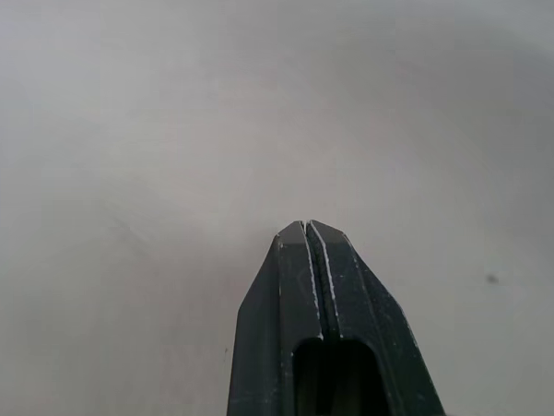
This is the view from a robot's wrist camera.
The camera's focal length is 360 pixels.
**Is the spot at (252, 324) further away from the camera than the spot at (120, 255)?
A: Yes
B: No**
B: No

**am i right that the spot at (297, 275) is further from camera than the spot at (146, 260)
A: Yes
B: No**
B: No

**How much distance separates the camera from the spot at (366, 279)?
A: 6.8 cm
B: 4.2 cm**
A: 6.8 cm

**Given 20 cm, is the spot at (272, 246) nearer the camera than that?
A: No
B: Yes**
B: Yes

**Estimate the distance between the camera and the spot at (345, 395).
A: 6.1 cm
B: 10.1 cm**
A: 6.1 cm

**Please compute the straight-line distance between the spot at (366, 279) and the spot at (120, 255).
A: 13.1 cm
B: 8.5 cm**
B: 8.5 cm

